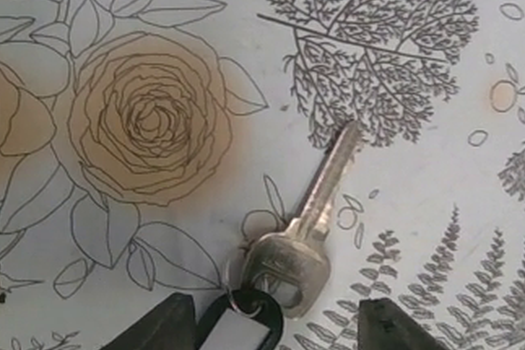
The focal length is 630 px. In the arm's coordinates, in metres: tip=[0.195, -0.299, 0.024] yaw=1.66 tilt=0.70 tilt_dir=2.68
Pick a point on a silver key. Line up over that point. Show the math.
Silver key: at (290, 258)
Where the gripper would land: (255, 298)
Error right in the image ~ 0.012 m
Error up in the image ~ 0.007 m
Image right, in the arm's axes = (cos(yaw), sin(yaw)) = (cos(1.66), sin(1.66)) = (-0.089, 0.996)
Image up, in the arm's axes = (-sin(yaw), cos(yaw)) = (-0.996, -0.089)
Move = error right * image right + error up * image up = 0.012 * (-0.089, 0.996) + 0.007 * (-0.996, -0.089) = (-0.008, 0.011) m
Goal = tip + move = (0.195, -0.299) + (-0.008, 0.011) = (0.187, -0.288) m
Distance to move = sqrt((-0.008)**2 + 0.011**2) = 0.014 m
Already lined up (within 0.02 m)? 0.014 < 0.02, so yes
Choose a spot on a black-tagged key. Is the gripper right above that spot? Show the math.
Black-tagged key: at (239, 336)
Where the gripper would land: (255, 298)
Error right in the image ~ -0.005 m
Error up in the image ~ -0.010 m
Image right, in the arm's axes = (cos(yaw), sin(yaw)) = (cos(1.66), sin(1.66)) = (-0.089, 0.996)
Image up, in the arm's axes = (-sin(yaw), cos(yaw)) = (-0.996, -0.089)
Move = error right * image right + error up * image up = -0.005 * (-0.089, 0.996) + (-0.010) * (-0.996, -0.089) = (0.010, -0.004) m
Goal = tip + move = (0.195, -0.299) + (0.010, -0.004) = (0.205, -0.303) m
Distance to move = sqrt(0.010**2 + (-0.004)**2) = 0.011 m
Lined up (within 0.02 m)? 0.011 < 0.02, so yes
